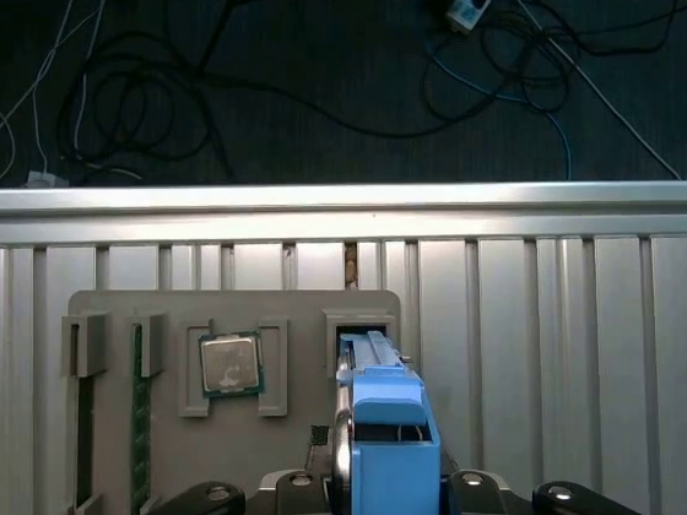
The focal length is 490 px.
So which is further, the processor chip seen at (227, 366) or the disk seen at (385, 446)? It would be the processor chip.
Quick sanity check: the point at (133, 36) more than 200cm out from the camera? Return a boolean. False
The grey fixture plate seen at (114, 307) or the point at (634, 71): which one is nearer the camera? The grey fixture plate seen at (114, 307) is closest.
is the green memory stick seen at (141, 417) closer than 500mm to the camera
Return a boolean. True
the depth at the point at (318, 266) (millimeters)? Close to 315mm.
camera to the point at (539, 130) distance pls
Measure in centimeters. Maybe 120.5cm.
